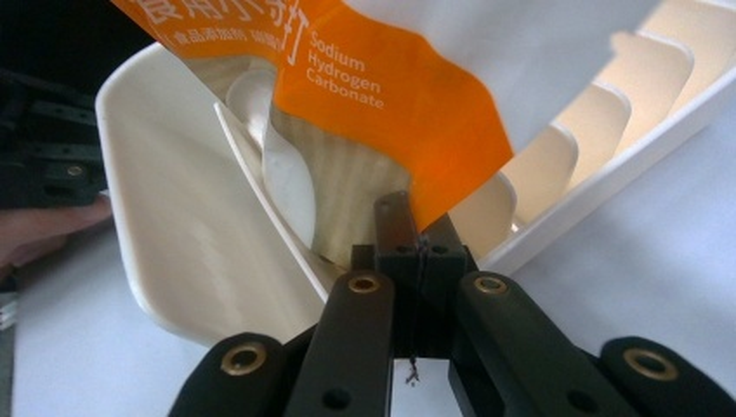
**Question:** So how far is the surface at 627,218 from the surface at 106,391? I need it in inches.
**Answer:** Estimated: 9.5 inches.

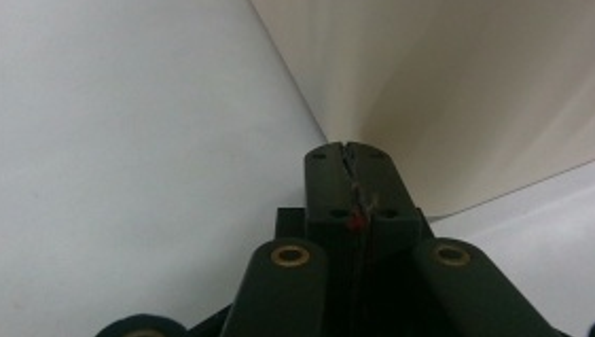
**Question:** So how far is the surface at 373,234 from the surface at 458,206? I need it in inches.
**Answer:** Estimated: 1.8 inches.

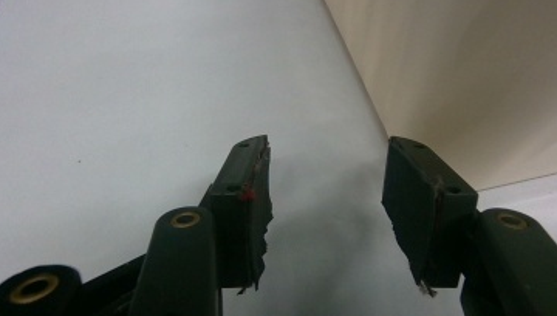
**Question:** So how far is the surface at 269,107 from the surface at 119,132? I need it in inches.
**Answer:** Estimated: 2.7 inches.

